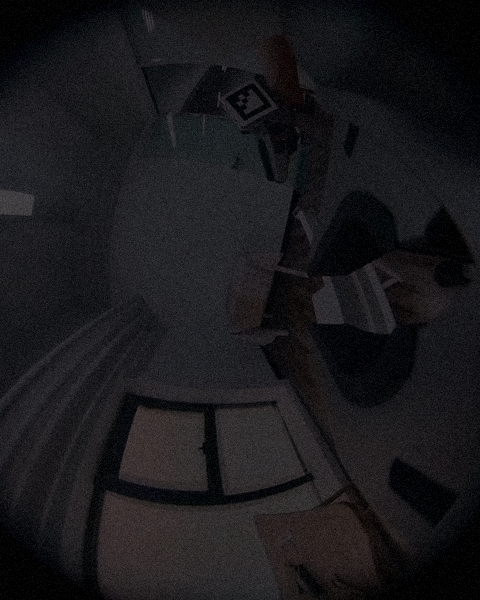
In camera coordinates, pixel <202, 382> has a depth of 1.24 meters.
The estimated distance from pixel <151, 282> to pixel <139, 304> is 0.39 meters.
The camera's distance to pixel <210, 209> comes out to 1.64 meters.
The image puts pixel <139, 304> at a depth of 1.79 meters.
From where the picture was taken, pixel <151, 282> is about 1.75 meters away.
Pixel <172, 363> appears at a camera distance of 1.42 meters.
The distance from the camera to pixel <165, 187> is 1.44 meters.
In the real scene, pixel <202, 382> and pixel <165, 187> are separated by 2.33 meters, point to point.
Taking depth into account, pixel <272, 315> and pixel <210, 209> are 1.72 meters apart.
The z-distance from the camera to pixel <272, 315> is 2.10 meters.
